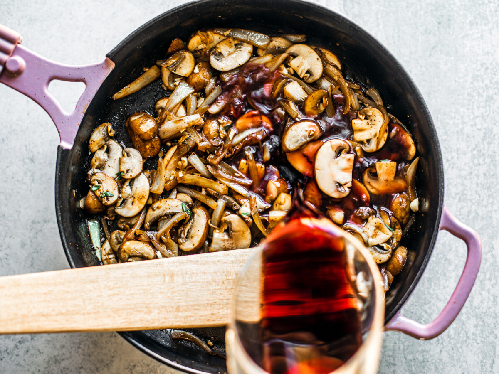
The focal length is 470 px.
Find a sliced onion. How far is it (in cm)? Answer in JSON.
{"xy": [245, 36], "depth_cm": 36.2}
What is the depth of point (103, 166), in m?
0.355
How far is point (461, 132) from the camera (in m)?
0.393
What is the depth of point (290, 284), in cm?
26.7
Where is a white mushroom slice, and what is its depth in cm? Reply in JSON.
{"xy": [334, 168], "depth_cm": 34.5}
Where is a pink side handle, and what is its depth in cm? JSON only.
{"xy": [458, 290], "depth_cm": 32.0}
